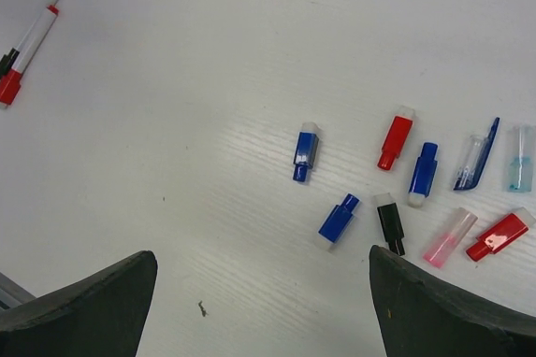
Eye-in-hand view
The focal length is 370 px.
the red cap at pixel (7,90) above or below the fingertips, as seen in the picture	Above.
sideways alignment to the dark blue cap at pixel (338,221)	4.7 centimeters to the right.
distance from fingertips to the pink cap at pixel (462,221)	13.9 centimeters.
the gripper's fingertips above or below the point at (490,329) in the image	Above.
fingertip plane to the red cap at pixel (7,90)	23.3 centimeters.
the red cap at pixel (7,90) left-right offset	25.0 centimeters to the left.
